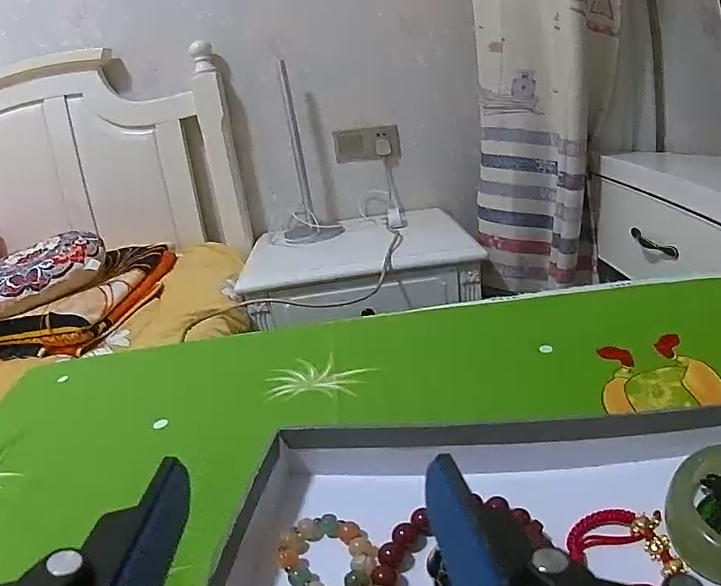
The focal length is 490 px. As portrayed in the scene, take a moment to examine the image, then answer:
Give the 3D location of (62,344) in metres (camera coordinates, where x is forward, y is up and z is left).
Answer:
(0.824, -0.089, 0.577)

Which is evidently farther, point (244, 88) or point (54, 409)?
point (244, 88)

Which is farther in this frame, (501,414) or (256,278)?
(256,278)

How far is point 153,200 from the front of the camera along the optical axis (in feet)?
4.135

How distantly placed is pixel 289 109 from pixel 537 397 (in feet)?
3.655

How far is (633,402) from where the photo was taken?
0.266 meters

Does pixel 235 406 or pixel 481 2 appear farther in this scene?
pixel 481 2

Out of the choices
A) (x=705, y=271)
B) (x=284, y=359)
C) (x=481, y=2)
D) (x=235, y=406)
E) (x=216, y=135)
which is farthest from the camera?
(x=216, y=135)

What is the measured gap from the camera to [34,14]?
103.5 centimetres

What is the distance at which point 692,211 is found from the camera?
56.8cm

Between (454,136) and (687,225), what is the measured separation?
2.648 feet

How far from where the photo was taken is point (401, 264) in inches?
38.89

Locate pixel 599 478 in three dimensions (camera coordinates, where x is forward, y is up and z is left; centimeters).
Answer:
(21.1, -8.8, -12.1)

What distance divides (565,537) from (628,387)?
0.440 feet

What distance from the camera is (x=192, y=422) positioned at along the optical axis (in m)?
0.301

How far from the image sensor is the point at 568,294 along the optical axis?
0.409 metres

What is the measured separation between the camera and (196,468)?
259 millimetres

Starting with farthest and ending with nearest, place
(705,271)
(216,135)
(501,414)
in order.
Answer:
(216,135)
(705,271)
(501,414)

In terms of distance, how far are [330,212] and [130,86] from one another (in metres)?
0.673

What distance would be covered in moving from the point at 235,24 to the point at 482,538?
134.5cm

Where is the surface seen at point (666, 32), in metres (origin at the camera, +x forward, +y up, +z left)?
(0.741, 0.535, -0.625)

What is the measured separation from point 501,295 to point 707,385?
83.7 cm

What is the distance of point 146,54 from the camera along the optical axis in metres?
1.138
